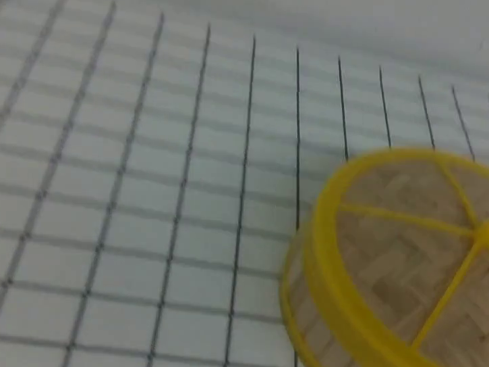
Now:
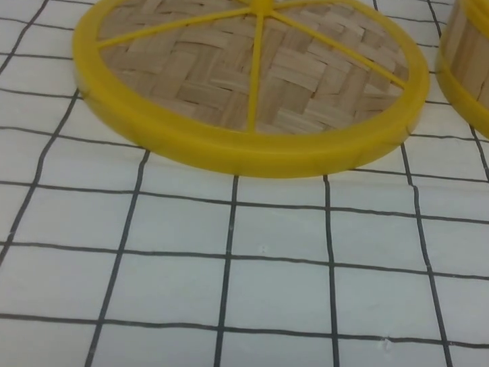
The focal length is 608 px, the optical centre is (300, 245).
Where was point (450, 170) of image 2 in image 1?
out of view
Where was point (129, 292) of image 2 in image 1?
out of view
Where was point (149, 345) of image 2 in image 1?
out of view
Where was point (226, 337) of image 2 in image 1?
out of view
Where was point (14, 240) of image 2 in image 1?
out of view
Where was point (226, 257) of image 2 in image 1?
out of view
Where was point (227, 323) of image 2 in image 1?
out of view
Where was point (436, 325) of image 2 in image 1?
out of view
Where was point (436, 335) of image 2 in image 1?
out of view
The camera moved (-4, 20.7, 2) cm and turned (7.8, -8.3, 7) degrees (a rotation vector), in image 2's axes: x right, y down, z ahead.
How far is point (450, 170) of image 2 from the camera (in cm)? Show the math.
Same point in image 1: out of view, so can't triangulate
Estimated depth ≈ 35.7 cm
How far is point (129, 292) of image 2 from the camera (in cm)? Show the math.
Same point in image 1: out of view, so can't triangulate
Estimated depth ≈ 26.1 cm
